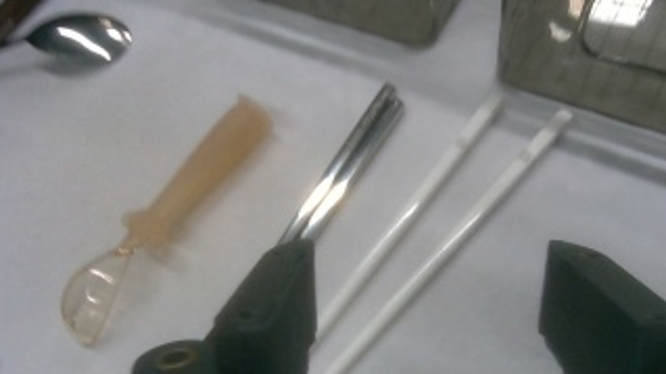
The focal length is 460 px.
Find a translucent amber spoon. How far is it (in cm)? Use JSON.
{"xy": [243, 128], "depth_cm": 20.7}
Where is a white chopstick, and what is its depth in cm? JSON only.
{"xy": [497, 193], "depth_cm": 19.3}
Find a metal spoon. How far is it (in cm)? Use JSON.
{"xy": [88, 38], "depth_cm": 25.8}
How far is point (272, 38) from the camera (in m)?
0.25
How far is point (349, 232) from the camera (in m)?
0.20
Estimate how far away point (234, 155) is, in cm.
20.9
